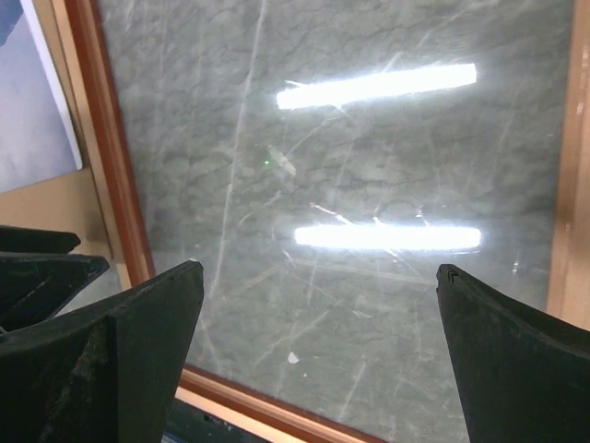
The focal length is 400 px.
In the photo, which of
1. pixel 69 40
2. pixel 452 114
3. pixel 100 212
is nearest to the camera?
pixel 452 114

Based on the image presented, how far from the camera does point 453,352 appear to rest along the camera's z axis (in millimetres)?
124

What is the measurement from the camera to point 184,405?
392 millimetres

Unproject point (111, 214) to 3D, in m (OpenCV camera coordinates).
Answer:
(-0.148, -0.006, 0.339)

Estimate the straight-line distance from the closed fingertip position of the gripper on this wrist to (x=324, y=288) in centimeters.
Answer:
10.3

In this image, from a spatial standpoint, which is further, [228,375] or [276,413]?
[228,375]

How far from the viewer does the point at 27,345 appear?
7.5 centimetres

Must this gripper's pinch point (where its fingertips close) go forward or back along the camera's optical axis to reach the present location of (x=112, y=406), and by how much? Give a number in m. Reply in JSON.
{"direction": "back", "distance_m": 0.056}

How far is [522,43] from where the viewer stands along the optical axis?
0.500 feet

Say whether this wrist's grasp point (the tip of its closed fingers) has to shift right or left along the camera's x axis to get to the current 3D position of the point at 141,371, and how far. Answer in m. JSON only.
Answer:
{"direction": "left", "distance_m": 0.048}

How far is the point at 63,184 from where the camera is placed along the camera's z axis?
0.386m

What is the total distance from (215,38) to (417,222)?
160 mm

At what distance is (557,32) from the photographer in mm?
144

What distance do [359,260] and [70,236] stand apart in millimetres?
282

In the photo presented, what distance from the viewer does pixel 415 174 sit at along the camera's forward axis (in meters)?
0.194

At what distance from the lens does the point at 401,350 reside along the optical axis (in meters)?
0.229

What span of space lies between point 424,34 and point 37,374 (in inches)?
7.10

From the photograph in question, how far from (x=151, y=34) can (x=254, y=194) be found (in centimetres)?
12.6

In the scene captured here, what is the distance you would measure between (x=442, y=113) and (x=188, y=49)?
0.542ft

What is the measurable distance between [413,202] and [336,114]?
6.2 centimetres

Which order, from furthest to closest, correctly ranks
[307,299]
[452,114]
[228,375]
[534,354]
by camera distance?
[228,375] > [307,299] > [452,114] > [534,354]

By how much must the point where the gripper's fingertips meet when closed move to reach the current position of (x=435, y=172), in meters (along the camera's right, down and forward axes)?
(0.059, -0.042, 0.039)

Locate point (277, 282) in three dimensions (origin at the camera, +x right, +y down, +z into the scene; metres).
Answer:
(-0.011, 0.041, 0.271)

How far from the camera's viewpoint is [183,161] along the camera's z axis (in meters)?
0.289

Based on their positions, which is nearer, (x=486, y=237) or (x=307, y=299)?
(x=486, y=237)

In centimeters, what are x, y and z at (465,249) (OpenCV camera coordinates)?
(8.4, 1.4, 19.0)

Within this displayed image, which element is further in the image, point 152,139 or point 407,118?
point 152,139
